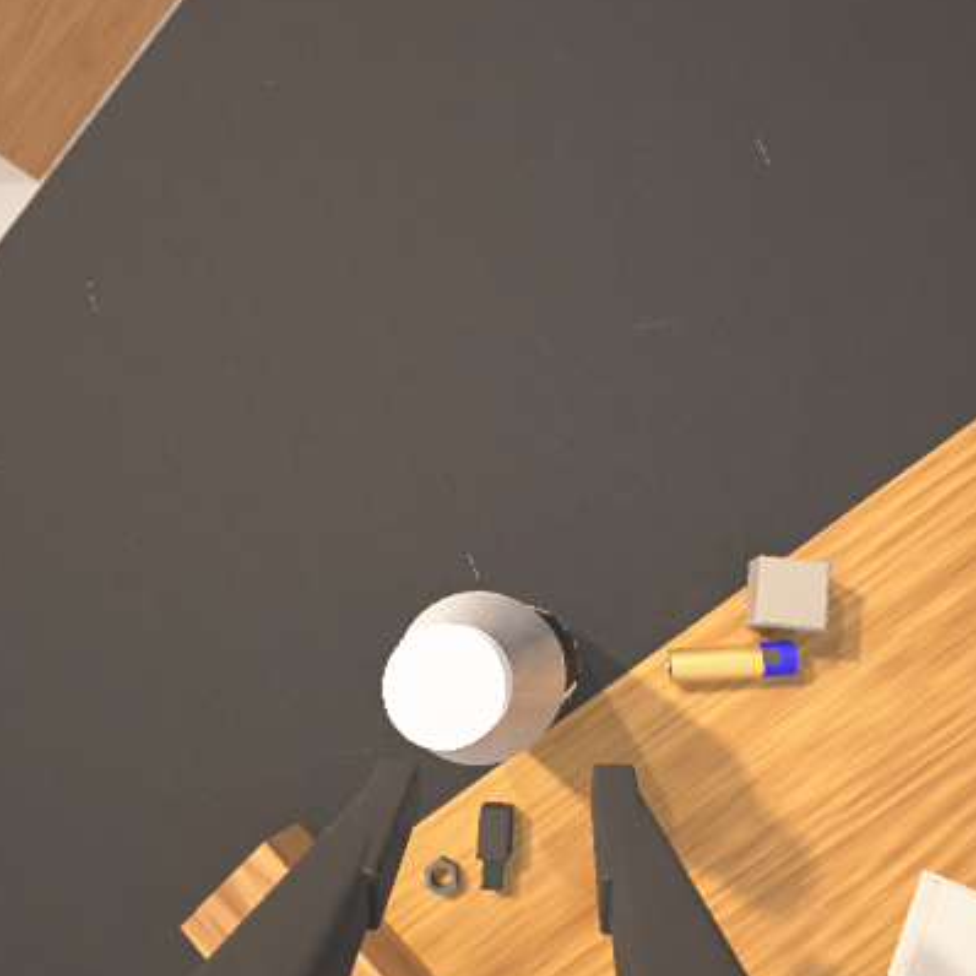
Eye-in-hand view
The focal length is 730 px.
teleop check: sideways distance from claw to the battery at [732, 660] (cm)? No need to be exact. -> right by 8 cm
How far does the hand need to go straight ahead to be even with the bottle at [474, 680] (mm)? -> about 23 mm
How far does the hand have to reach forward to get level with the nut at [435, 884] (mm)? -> about 124 mm
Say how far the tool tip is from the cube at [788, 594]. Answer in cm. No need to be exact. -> about 16 cm
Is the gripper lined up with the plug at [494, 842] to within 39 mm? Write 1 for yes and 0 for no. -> 0
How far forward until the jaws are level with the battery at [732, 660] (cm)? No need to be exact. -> about 13 cm
